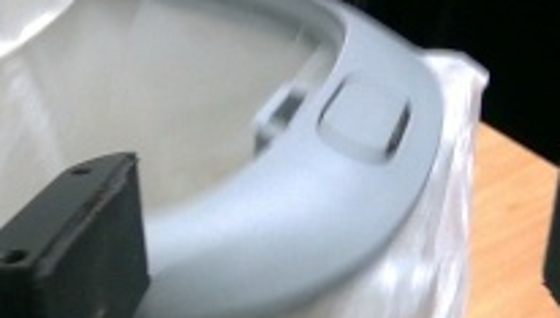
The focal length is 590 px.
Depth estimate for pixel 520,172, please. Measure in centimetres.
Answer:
Its depth is about 61.6 cm.
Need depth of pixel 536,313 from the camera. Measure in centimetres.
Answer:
About 44.5 cm from the camera.
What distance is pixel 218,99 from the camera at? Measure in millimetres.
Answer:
About 277 mm.
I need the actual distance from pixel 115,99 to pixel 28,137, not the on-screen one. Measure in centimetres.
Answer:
Approximately 4.5 cm.
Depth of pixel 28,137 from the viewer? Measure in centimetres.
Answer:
It's 25.9 cm away.
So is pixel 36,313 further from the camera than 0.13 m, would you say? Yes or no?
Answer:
no
